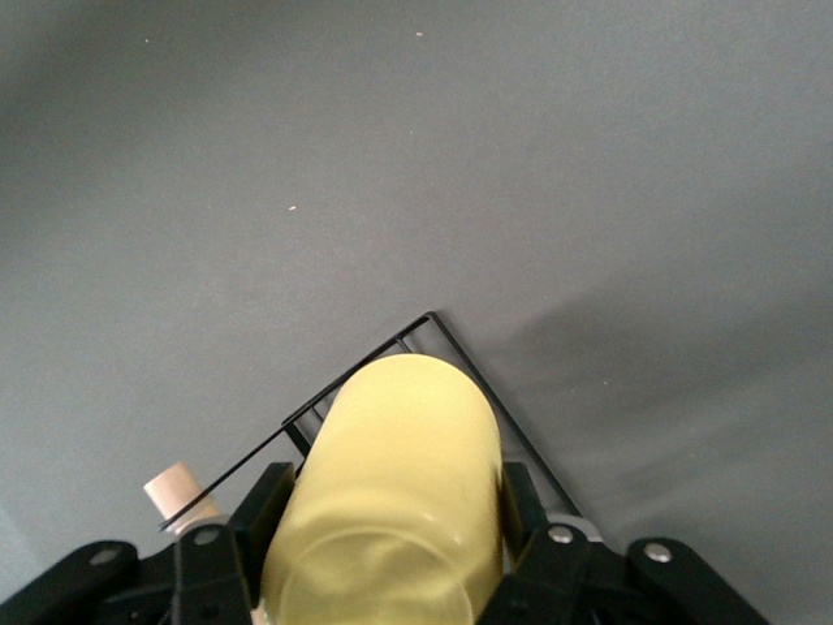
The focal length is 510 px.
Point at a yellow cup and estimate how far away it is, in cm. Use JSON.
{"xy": [385, 539], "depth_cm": 11.4}
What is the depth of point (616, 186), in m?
0.285
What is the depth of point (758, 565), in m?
0.301
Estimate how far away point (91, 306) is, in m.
0.370
